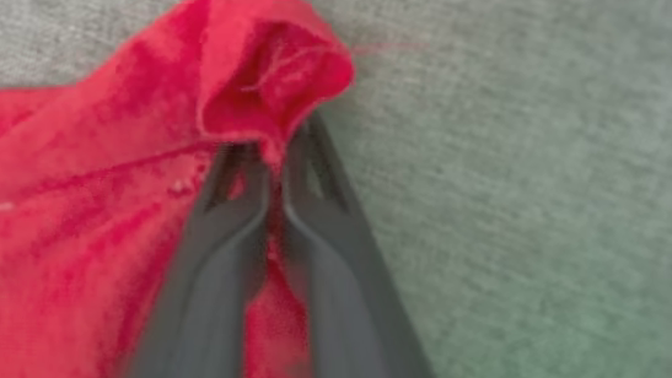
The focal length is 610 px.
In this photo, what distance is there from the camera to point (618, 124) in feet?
0.312

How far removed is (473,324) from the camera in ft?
0.347

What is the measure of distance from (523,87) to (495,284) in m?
0.032

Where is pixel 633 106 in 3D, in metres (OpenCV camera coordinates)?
(0.045, -0.013, 0.094)

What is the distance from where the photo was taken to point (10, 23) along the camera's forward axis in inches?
4.23

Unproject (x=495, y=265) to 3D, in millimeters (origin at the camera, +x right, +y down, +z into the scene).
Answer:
(25, 12, 103)

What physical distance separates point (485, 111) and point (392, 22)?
21 millimetres

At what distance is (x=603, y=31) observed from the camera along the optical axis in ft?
0.301

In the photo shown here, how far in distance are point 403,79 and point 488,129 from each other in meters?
0.016

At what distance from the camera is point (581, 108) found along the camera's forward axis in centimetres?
9.5

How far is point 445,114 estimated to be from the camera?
0.326ft

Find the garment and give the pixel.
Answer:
(273,61)

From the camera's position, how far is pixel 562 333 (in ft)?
0.343

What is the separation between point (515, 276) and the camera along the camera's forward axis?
0.338ft
